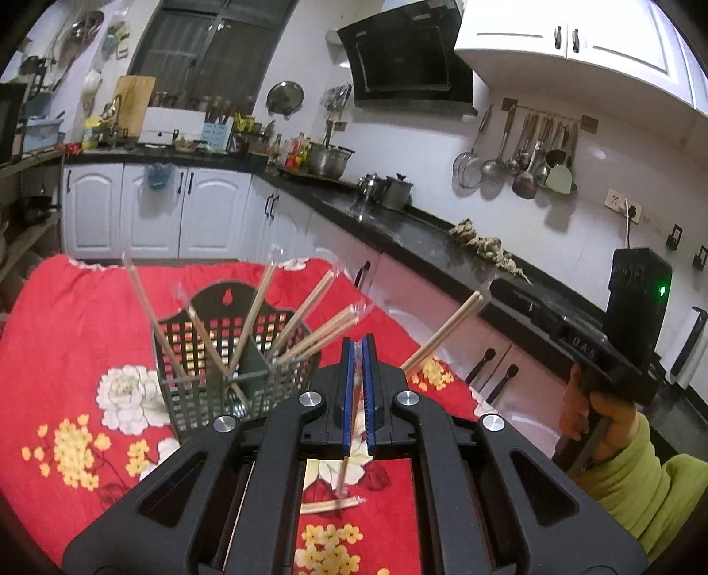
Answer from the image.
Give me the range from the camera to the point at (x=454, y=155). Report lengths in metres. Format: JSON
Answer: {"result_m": 1.1}
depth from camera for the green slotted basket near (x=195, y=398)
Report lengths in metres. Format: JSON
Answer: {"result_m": 0.2}
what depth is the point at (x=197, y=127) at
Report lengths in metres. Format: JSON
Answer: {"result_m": 1.5}
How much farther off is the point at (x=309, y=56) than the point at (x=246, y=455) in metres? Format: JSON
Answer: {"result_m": 1.6}
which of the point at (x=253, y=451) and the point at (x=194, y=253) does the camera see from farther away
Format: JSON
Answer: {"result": "point at (x=194, y=253)"}
